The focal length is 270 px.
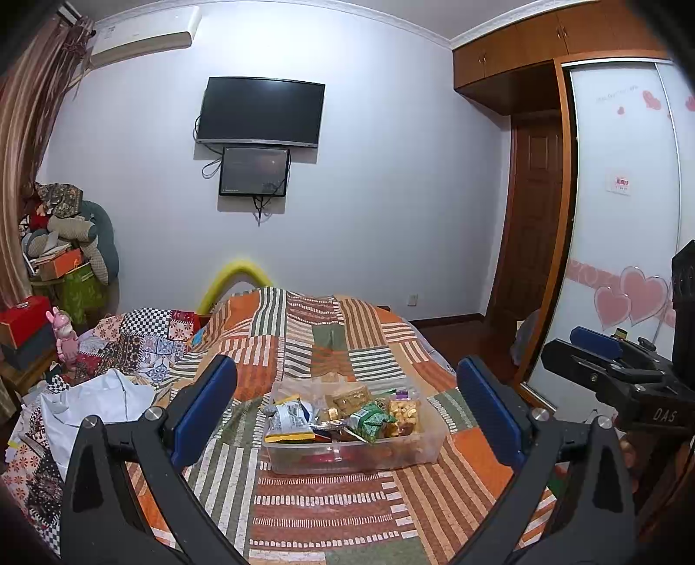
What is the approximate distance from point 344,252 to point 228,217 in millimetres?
780

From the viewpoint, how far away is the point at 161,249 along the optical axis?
1342 mm

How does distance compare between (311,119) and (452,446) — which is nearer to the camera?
(452,446)

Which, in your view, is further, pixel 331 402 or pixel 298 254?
pixel 298 254

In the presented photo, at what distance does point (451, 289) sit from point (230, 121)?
207.3 centimetres

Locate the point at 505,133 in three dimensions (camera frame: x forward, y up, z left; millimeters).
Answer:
(1893, 1377, -1469)

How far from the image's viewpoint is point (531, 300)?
1803mm

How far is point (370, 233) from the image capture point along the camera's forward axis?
1.78m

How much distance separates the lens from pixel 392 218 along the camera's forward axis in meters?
1.80

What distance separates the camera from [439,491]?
26.8 centimetres

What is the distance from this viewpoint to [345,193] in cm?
163.8

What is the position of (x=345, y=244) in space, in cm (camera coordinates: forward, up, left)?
(174.6, 24.1, 1.9)

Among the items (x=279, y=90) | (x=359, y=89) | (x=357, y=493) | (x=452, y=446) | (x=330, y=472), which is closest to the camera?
(x=357, y=493)

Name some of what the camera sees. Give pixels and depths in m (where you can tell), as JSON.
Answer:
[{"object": "snack packets", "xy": [372, 420], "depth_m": 0.316}, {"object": "striped patchwork quilt", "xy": [330, 517]}, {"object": "clear plastic box", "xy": [354, 452]}]

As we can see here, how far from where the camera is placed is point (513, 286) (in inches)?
78.53

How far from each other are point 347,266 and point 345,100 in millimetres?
1120

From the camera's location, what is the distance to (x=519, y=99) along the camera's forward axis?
1.42m

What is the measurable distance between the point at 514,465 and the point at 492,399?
2.9cm
